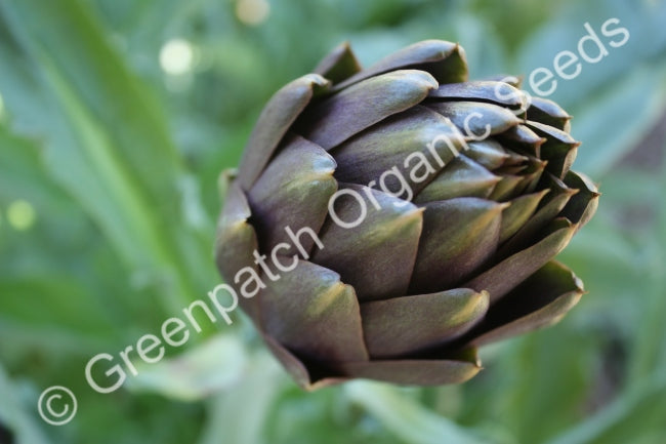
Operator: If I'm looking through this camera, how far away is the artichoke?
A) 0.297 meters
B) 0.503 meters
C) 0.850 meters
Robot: A)
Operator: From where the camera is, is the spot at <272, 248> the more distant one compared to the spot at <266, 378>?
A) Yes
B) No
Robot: B)
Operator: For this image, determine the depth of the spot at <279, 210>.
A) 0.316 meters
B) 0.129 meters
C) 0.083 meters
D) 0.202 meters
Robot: A)
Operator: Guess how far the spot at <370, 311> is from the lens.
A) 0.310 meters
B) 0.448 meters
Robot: A)
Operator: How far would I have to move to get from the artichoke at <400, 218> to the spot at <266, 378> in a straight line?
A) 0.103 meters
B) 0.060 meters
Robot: A)
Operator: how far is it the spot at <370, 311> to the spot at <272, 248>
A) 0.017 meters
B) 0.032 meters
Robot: B)
